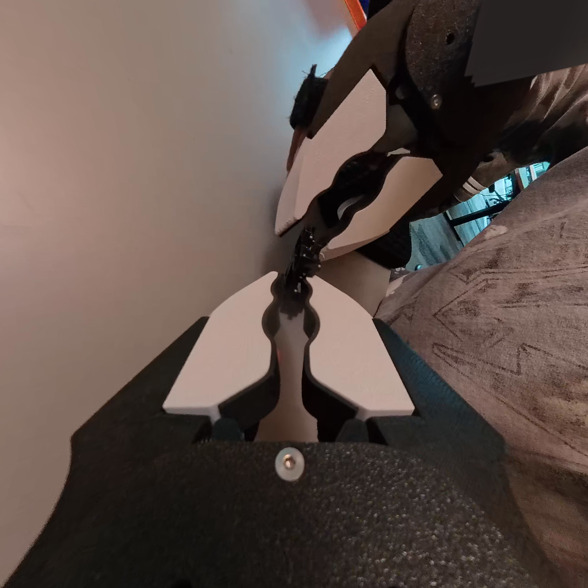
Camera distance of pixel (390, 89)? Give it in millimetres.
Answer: 129 mm
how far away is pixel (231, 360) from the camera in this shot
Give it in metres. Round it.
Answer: 0.08 m
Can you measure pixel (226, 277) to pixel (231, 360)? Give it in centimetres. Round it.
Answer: 11 cm
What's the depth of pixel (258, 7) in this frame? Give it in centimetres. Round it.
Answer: 25 cm
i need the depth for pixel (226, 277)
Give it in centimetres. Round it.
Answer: 17 cm
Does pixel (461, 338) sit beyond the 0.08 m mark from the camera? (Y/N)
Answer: Y
